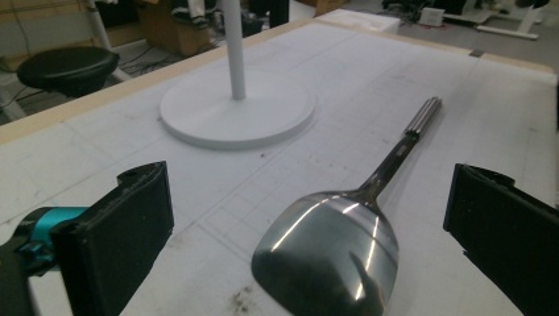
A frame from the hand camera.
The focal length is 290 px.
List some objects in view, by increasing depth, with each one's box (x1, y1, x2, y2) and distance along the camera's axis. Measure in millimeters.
white round stand: [161, 68, 315, 149]; 366 mm
black round stool: [17, 47, 119, 97]; 974 mm
cardboard box: [137, 0, 210, 57]; 2155 mm

